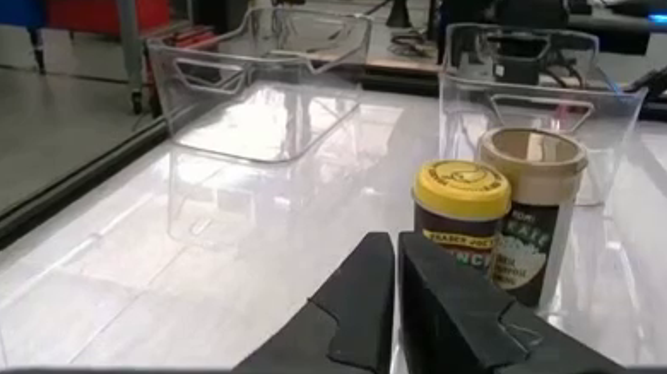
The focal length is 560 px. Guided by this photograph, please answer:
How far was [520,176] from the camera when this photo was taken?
0.974ft

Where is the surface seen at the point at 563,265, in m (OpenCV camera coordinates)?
(0.168, 0.057, 0.404)

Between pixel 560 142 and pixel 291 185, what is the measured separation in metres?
0.258

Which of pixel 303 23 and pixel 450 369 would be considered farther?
pixel 303 23

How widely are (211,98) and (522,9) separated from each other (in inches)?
14.84

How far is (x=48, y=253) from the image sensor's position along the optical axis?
1.339 feet

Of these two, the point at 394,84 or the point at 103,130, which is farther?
the point at 103,130

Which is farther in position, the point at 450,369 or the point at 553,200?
the point at 553,200

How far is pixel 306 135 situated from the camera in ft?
1.936

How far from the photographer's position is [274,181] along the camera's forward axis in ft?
1.690

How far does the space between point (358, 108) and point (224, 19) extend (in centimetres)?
313.9

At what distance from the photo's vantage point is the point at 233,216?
460mm

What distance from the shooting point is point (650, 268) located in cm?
40.1

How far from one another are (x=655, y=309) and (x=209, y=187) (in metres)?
0.362

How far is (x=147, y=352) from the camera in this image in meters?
0.320

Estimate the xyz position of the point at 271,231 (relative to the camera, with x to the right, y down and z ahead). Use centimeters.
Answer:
(-4.9, 3.4, 43.9)

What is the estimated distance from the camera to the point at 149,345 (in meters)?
0.324
